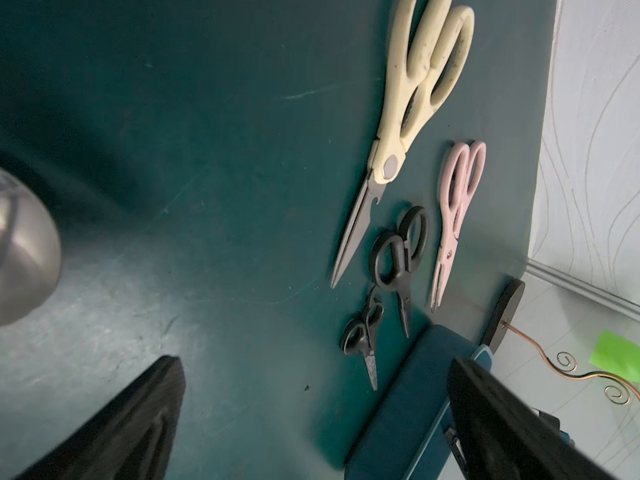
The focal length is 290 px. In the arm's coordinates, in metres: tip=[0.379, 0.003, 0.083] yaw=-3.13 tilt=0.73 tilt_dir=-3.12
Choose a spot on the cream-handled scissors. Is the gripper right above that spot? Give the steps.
Cream-handled scissors: pixel (436, 53)
Where the gripper would land: (220, 270)
Offset right in the image ≈ 0.152 m
Offset up in the image ≈ 0.087 m
Image right, in the arm's axes = (cos(yaw), sin(yaw)) = (cos(-3.13), sin(-3.13)) = (-1.000, -0.012)
Image up, in the arm's axes = (-sin(yaw), cos(yaw)) = (0.012, -1.000)
Move = offset right × image right + offset up × image up = 0.152 × (-1.000, -0.012) + 0.087 × (0.012, -1.000) = (-0.151, -0.089) m
New position = tip + move = (0.379, 0.003) + (-0.151, -0.089) = (0.228, -0.086) m
Length of the move = √((-0.151)² + (-0.089)²) = 0.175 m
Lined up (within 0.02 m)? 0.175 ≥ 0.02, so no
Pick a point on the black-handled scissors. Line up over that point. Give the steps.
Black-handled scissors: pixel (407, 254)
Where the gripper would land: (220, 270)
Offset right in the image ≈ 0.154 m
Offset up in the image ≈ -0.057 m (measured parallel to the ground, though from here the point appears above the landing spot)
Image right, in the arm's axes = (cos(yaw), sin(yaw)) = (cos(-3.13), sin(-3.13)) = (-1.000, -0.012)
Image up, in the arm's axes = (-sin(yaw), cos(yaw)) = (0.012, -1.000)
Move = offset right × image right + offset up × image up = 0.154 × (-1.000, -0.012) + (-0.057) × (0.012, -1.000) = (-0.155, 0.055) m
New position = tip + move = (0.379, 0.003) + (-0.155, 0.055) = (0.224, 0.058) m
Length of the move = √((-0.155)² + 0.055²) = 0.164 m
Lined up already (within 0.02 m)? 0.164 ≥ 0.02, so no
